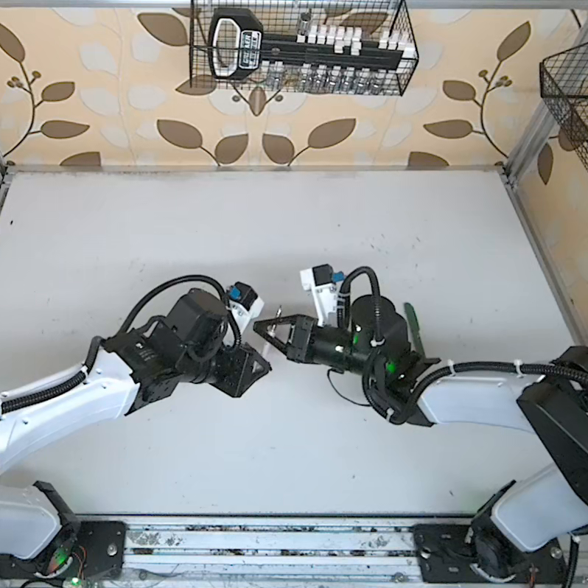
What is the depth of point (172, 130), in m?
1.18
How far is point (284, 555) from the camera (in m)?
0.76
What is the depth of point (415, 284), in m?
1.04
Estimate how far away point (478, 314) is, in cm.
99.3
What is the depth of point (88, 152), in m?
1.24
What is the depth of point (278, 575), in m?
0.74
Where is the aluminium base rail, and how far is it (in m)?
(180, 572), 0.738 m
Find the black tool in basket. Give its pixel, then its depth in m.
(239, 49), 0.854 m
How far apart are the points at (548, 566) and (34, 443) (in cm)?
71.2
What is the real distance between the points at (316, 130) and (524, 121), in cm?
44.2
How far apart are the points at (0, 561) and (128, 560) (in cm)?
17.4
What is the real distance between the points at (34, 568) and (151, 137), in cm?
81.5
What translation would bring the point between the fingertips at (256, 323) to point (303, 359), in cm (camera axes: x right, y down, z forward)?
6.0, 3.6, -8.5
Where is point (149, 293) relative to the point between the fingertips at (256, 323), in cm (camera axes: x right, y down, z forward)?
-15.6, -5.4, -6.2
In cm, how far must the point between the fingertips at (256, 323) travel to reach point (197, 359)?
18.6
